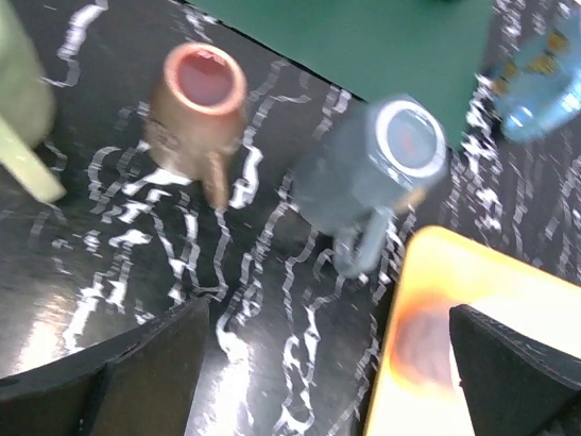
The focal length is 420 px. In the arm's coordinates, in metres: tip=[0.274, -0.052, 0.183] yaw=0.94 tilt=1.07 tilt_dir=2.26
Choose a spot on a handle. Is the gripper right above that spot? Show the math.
Handle: pixel (352, 261)
Going straight down, the gripper lands at: (235, 316)
Gap right in the picture: about 0.074 m
Gap up in the picture: about 0.041 m
Picture right, in the arm's axes = (cos(yaw), sin(yaw)) = (cos(0.94), sin(0.94)) = (0.590, 0.808)
Picture up, in the arm's axes = (-sin(yaw), cos(yaw)) = (-0.808, 0.590)
Move = gap right * picture right + gap up * picture up = 0.074 * (0.590, 0.808) + 0.041 * (-0.808, 0.590) = (0.011, 0.084) m
Target = tip + move = (0.274, -0.052) + (0.011, 0.084) = (0.285, 0.032) m
Length of the move = sqrt(0.011^2 + 0.084^2) = 0.085 m
Lined up (within 0.02 m)? 0.085 >= 0.02, so no
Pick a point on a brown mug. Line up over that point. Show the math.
Brown mug: pixel (197, 122)
Going straight down, the gripper lands at: (235, 316)
Gap right in the picture: about -0.043 m
Gap up in the picture: about 0.108 m
Picture right, in the arm's axes = (cos(yaw), sin(yaw)) = (cos(0.94), sin(0.94)) = (0.590, 0.808)
Picture up, in the arm's axes = (-sin(yaw), cos(yaw)) = (-0.808, 0.590)
Move = gap right * picture right + gap up * picture up = -0.043 * (0.590, 0.808) + 0.108 * (-0.808, 0.590) = (-0.113, 0.029) m
Target = tip + move = (0.274, -0.052) + (-0.113, 0.029) = (0.161, -0.023) m
Length of the move = sqrt((-0.113)^2 + 0.029^2) = 0.117 m
Lined up before the move (within 0.02 m)? 0.117 >= 0.02, so no
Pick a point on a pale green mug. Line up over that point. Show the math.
Pale green mug: pixel (23, 98)
Going straight down, the gripper lands at: (235, 316)
Gap right in the picture: about -0.132 m
Gap up in the picture: about 0.114 m
Picture right, in the arm's axes = (cos(yaw), sin(yaw)) = (cos(0.94), sin(0.94)) = (0.590, 0.808)
Picture up, in the arm's axes = (-sin(yaw), cos(yaw)) = (-0.808, 0.590)
Move = gap right * picture right + gap up * picture up = -0.132 * (0.590, 0.808) + 0.114 * (-0.808, 0.590) = (-0.170, -0.039) m
Target = tip + move = (0.274, -0.052) + (-0.170, -0.039) = (0.104, -0.091) m
Length of the move = sqrt((-0.170)^2 + (-0.039)^2) = 0.174 m
Lined up before the move (within 0.02 m)? 0.174 >= 0.02, so no
